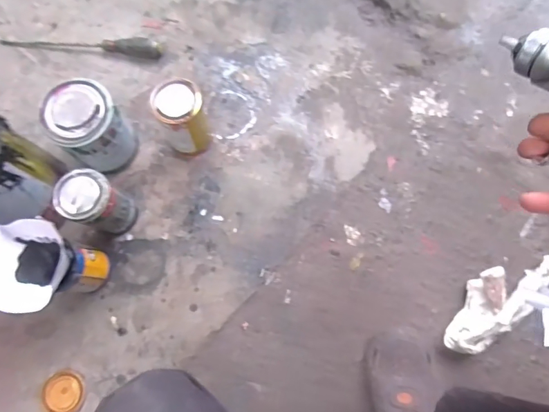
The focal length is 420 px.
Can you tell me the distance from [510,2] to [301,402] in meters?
0.81

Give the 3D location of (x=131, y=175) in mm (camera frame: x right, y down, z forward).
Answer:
(-239, -50, 701)

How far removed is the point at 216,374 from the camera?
643mm

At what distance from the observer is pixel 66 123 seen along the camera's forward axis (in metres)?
0.58

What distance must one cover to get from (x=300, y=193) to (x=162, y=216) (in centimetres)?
23.1

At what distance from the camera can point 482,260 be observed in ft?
2.28

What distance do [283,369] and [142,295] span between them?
0.823 ft

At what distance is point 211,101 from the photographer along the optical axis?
729mm

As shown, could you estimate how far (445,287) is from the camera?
677 millimetres

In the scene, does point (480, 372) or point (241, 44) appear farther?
point (241, 44)

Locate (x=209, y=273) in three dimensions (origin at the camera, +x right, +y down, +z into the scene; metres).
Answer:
(-0.105, 0.108, 0.671)

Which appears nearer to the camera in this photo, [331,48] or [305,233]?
[305,233]

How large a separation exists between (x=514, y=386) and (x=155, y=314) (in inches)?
22.51

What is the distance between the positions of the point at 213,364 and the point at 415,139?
0.50 meters

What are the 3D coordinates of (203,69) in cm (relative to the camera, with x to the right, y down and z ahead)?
(-12.7, -24.5, 74.9)

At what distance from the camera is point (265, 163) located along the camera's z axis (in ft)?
2.32

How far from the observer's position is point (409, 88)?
2.422 ft

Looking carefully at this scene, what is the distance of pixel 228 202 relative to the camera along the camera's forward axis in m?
0.69

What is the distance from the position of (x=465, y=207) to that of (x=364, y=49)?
331mm

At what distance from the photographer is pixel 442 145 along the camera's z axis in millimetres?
714

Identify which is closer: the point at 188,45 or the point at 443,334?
the point at 443,334
